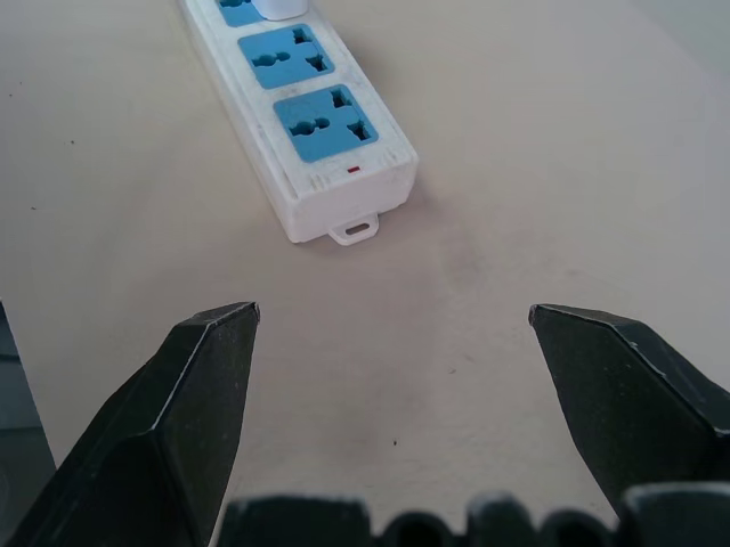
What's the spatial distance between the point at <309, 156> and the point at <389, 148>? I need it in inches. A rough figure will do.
about 1 inch
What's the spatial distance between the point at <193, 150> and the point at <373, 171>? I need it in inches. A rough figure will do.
about 3 inches
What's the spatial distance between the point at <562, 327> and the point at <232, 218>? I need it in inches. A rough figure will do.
about 5 inches
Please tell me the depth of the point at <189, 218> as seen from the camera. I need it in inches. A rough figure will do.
about 7 inches
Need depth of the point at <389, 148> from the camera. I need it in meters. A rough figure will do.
about 0.16 meters
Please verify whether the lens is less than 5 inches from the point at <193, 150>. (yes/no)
no
